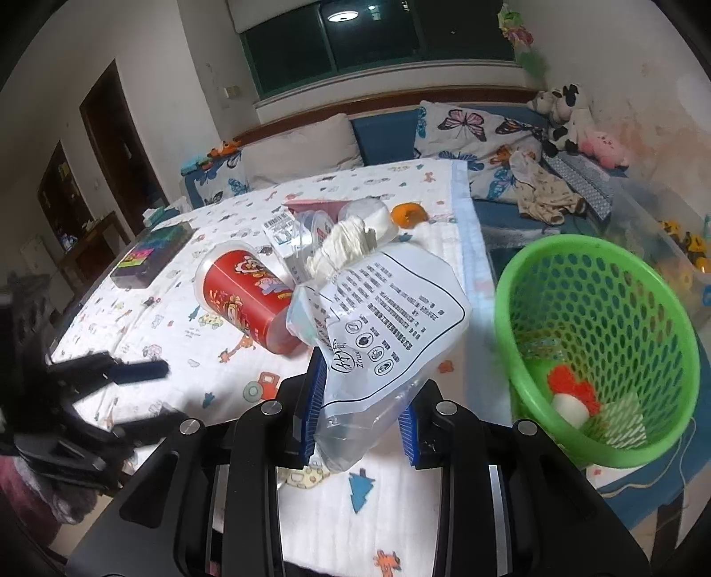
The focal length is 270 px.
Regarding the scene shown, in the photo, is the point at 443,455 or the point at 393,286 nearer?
the point at 443,455

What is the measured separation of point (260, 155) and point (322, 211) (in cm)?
119.1

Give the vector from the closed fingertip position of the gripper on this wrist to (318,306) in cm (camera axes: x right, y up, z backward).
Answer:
(-2.1, 2.6, -0.9)

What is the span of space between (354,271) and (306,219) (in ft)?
0.584

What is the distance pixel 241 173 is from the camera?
1.307 m

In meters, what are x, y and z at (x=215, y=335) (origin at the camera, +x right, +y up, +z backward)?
(-0.170, -0.059, -0.294)

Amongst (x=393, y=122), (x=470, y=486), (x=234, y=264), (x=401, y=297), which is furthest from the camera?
(x=393, y=122)

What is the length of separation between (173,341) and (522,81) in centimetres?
229.0

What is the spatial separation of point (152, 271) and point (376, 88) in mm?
1839

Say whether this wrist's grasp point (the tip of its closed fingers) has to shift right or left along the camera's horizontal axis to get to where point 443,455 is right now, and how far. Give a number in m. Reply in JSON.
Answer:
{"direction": "right", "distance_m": 0.024}

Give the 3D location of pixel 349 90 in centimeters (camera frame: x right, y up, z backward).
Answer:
(-5.6, 141.0, -160.4)

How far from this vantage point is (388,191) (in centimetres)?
47.4

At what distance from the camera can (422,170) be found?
52.3 cm

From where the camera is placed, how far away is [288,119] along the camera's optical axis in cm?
145.5

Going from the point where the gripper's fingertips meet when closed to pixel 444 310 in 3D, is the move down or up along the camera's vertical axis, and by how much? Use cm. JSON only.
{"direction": "up", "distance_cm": 2.7}

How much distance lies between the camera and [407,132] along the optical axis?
113.0 cm

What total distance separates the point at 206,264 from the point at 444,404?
0.865 ft

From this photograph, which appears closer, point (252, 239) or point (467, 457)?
point (467, 457)

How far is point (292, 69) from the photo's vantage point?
163.2 cm

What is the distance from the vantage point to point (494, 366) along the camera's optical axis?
189 mm

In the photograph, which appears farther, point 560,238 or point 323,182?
point 323,182

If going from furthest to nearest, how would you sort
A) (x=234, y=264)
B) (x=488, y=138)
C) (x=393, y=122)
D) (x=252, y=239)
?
(x=393, y=122) > (x=488, y=138) > (x=252, y=239) > (x=234, y=264)

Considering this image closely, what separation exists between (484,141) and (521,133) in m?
0.192

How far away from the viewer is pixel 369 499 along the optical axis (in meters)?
0.141

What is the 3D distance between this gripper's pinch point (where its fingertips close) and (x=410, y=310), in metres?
0.042

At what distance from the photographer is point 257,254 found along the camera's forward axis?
410mm

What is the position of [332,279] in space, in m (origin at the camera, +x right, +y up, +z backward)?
(-0.014, 0.004, -0.147)
